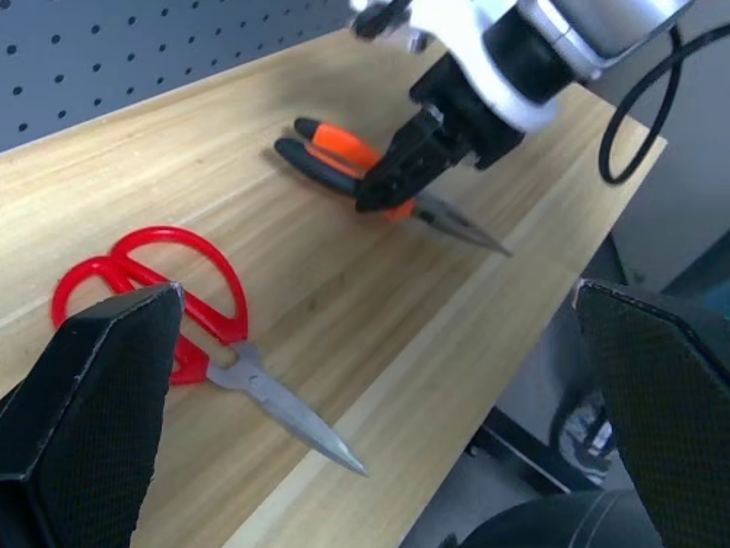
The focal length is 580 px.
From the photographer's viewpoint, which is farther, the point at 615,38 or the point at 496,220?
the point at 496,220

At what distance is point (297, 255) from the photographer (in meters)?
0.334

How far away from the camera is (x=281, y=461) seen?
10.01 inches

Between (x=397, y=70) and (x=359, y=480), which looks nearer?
(x=359, y=480)

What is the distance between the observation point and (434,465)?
0.905 ft

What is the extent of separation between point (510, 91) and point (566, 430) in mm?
1070

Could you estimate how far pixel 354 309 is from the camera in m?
0.322

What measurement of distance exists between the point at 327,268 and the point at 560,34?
17.0 centimetres

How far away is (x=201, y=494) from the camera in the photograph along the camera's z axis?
0.235 m

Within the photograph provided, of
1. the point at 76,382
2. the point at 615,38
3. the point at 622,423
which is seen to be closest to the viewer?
the point at 76,382

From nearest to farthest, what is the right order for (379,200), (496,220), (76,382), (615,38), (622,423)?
(76,382) < (622,423) < (615,38) < (379,200) < (496,220)

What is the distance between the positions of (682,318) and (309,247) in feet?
0.899

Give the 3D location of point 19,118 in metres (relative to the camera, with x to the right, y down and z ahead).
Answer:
(-0.196, -0.088, 0.308)

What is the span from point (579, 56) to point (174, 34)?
0.828 ft

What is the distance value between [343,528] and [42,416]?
0.207 m

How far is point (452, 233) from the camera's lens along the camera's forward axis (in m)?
0.387

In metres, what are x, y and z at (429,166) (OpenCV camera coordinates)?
(0.034, -0.059, 0.316)

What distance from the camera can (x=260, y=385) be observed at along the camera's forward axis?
0.876ft

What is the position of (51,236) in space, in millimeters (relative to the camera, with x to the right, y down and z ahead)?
(-164, -19, 288)

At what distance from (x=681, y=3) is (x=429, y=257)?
0.189 metres

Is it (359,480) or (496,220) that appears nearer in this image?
(359,480)

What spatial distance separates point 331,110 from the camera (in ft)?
1.433

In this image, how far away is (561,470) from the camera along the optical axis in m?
0.889
